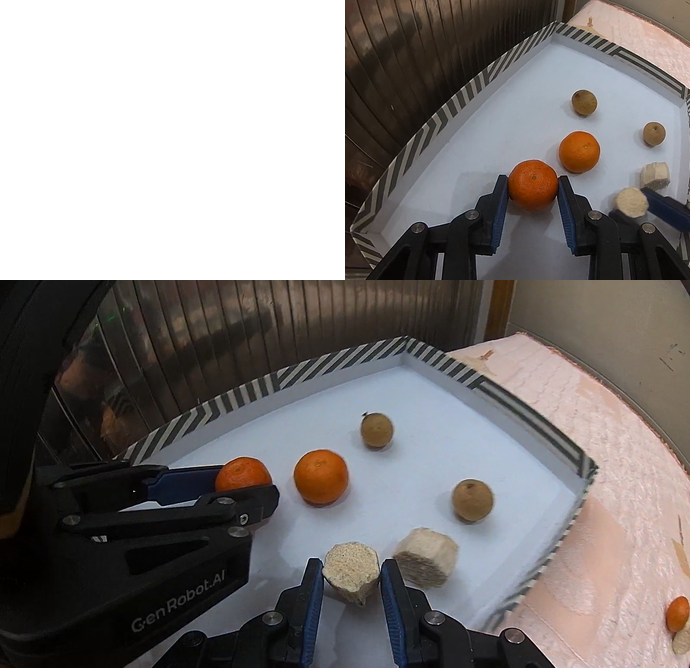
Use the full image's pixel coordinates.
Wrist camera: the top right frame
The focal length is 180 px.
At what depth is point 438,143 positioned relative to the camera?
14.5 centimetres

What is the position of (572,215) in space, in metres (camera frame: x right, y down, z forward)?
(0.026, 0.036, 0.079)

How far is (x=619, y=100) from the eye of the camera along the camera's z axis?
184 mm

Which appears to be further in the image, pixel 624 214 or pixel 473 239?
pixel 624 214

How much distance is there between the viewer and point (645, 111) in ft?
0.584

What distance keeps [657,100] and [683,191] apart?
0.130 meters

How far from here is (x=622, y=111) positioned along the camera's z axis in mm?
177

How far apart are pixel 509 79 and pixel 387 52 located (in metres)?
0.155

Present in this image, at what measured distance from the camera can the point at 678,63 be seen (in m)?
0.262

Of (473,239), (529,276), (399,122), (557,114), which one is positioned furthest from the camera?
(399,122)

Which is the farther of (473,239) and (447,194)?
(447,194)

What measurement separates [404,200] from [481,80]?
124mm

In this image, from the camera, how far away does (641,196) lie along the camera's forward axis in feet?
0.364

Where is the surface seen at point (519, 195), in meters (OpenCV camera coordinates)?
(0.001, 0.033, 0.107)

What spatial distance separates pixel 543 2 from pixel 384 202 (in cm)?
62.3

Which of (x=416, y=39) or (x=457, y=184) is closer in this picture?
(x=457, y=184)

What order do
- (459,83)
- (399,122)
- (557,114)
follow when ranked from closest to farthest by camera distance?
(557,114), (399,122), (459,83)

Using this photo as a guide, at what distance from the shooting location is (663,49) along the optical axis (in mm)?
287

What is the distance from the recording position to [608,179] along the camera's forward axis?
0.450ft

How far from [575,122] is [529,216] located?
0.096 metres

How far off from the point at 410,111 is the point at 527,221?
0.733 feet

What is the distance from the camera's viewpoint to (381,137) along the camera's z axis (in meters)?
0.196

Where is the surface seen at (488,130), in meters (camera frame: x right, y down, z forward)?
(-0.025, -0.008, 0.162)
